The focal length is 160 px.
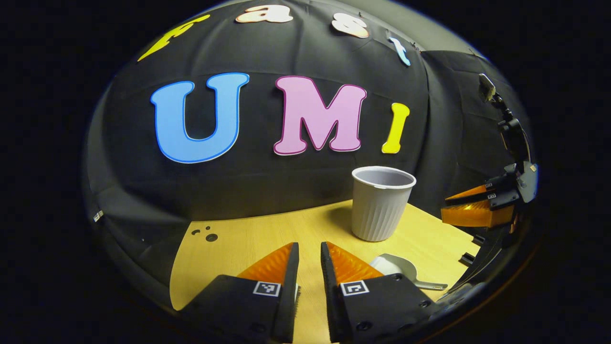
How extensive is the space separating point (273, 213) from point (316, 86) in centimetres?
58.8

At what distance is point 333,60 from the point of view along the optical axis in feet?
1.39

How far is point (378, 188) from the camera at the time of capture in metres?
0.38

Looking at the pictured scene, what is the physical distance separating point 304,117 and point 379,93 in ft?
1.26

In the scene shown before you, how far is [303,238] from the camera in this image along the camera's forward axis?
49.8 cm

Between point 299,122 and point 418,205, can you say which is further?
point 418,205

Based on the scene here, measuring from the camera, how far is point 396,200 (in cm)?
38.4

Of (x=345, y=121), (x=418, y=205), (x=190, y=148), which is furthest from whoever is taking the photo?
(x=418, y=205)

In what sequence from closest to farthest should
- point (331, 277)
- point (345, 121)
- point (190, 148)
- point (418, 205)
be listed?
1. point (331, 277)
2. point (190, 148)
3. point (345, 121)
4. point (418, 205)

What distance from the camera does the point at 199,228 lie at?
1.611 feet

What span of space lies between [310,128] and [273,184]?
0.27m

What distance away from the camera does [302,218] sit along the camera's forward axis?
61.8 cm

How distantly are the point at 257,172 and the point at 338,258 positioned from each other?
0.47m

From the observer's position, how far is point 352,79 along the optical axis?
1.559 ft

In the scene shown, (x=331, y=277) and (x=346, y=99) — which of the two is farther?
(x=346, y=99)

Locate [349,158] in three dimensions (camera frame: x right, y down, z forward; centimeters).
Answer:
(18.4, -7.6, 61.8)

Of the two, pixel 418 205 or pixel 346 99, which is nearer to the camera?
pixel 346 99

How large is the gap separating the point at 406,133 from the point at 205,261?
109.0 centimetres

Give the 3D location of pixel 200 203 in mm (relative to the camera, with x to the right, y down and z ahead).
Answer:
(-416, 128, 493)

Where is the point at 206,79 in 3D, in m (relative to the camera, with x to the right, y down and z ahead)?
(-0.319, -0.351, 0.319)

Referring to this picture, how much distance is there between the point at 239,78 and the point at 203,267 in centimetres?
68.2

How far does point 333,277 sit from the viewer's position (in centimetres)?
8.7

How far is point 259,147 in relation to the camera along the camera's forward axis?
1.616 ft
